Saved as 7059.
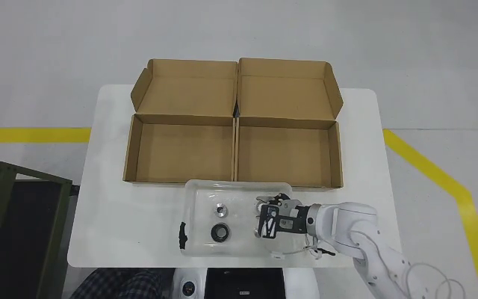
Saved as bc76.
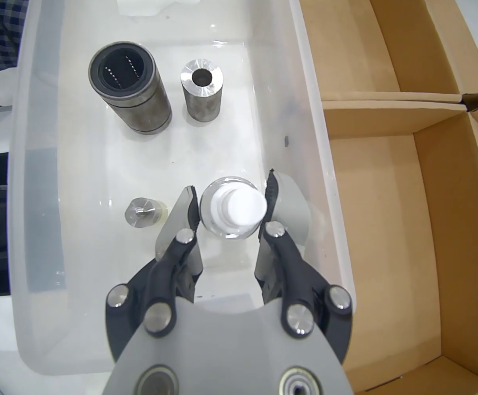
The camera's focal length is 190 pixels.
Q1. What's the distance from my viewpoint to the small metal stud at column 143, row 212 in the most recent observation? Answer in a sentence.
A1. The estimated depth of the small metal stud at column 143, row 212 in the most recent observation from the camera is 6.1 inches.

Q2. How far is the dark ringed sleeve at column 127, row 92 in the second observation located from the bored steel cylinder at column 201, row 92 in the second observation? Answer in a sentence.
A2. The 3D distance between the dark ringed sleeve at column 127, row 92 in the second observation and the bored steel cylinder at column 201, row 92 in the second observation comes to 2.3 inches.

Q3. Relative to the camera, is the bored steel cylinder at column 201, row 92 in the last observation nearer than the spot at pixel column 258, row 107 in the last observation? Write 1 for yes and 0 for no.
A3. 1

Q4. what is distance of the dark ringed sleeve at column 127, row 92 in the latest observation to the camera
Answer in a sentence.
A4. Seen from the camera, the dark ringed sleeve at column 127, row 92 in the latest observation lies at a depth of 5.3 inches.

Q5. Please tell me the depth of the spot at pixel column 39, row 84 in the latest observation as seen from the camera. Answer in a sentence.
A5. Judging by eye, the spot at pixel column 39, row 84 in the latest observation is 4.2 inches from the camera.

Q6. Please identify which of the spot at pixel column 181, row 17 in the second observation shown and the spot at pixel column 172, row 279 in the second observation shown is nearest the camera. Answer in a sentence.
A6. Comparing the spot at pixel column 181, row 17 in the second observation shown with the spot at pixel column 172, row 279 in the second observation shown, the nearer to the camera is the spot at pixel column 172, row 279 in the second observation shown.

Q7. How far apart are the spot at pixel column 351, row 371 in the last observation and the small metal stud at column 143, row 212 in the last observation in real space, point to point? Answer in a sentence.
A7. The 3D distance between the spot at pixel column 351, row 371 in the last observation and the small metal stud at column 143, row 212 in the last observation comes to 11.5 inches.

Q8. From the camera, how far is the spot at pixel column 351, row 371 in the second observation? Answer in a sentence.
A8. The distance from the camera to the spot at pixel column 351, row 371 in the second observation is 8.5 inches.

